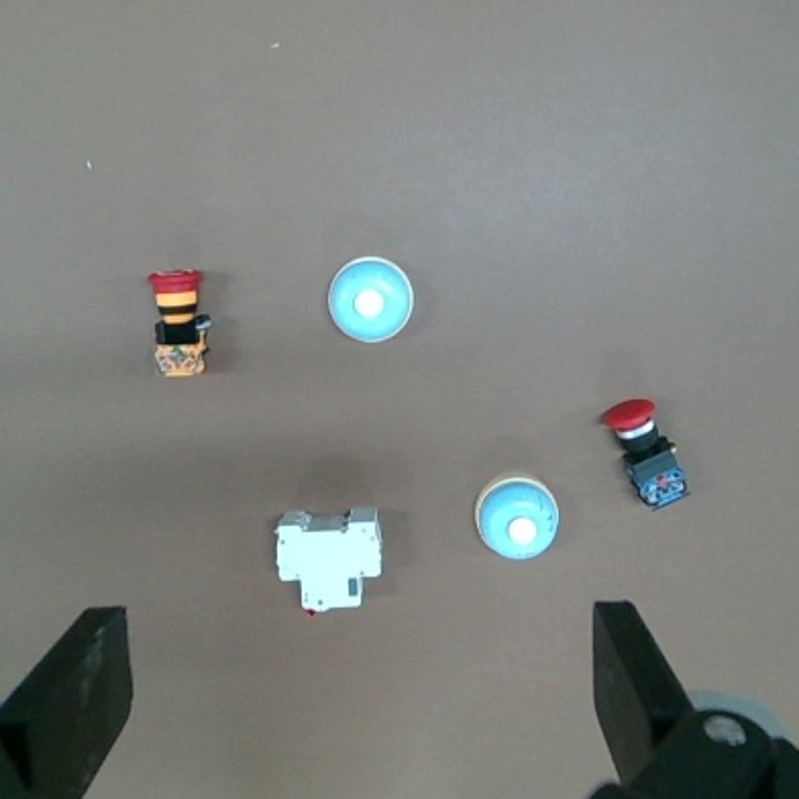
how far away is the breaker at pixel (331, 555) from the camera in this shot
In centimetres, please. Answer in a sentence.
From where the picture was taken, the breaker at pixel (331, 555) is about 59.2 centimetres away.
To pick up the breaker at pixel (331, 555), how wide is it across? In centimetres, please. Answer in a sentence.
Edge to edge, the breaker at pixel (331, 555) spans 8.0 centimetres.
